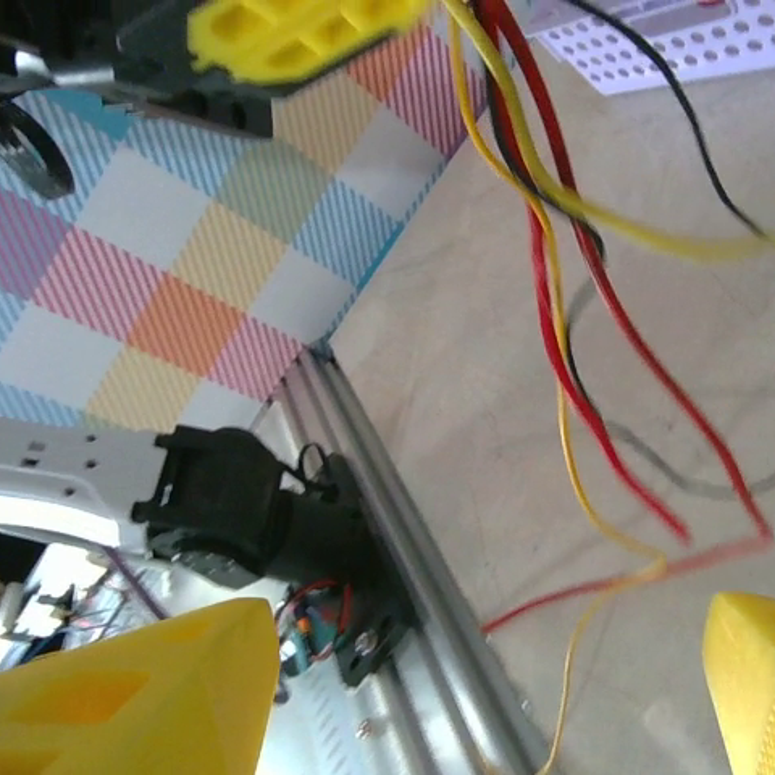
In the wrist view, how should the gripper be shifted to sit in line with the white basket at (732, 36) in cm? Answer in a sentence. -> Translate 13.7 cm right and 9.4 cm up.
If the end effector travels 16 cm straight along where it's pointed, does it stop short of the white basket? -> Yes.
